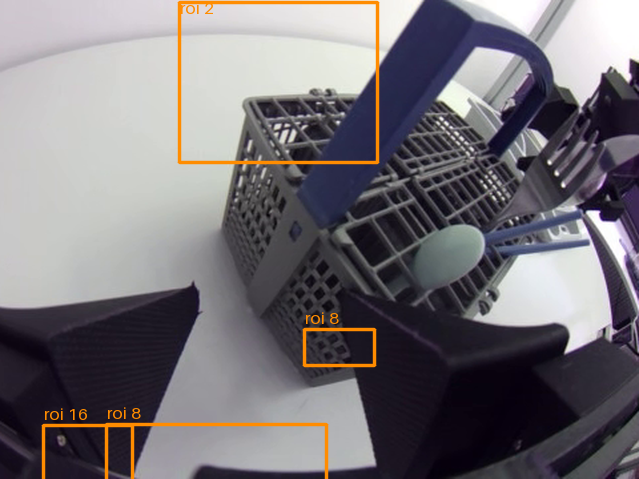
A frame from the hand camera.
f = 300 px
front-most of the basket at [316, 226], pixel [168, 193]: The basket at [316, 226]
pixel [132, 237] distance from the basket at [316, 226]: 17cm
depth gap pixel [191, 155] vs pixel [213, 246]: 4cm
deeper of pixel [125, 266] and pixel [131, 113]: Pixel [131, 113]
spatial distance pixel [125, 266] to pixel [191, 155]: 13cm
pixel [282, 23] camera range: 49cm
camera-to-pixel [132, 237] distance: 20cm
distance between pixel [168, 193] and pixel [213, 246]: 6cm
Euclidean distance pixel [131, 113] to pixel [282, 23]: 40cm
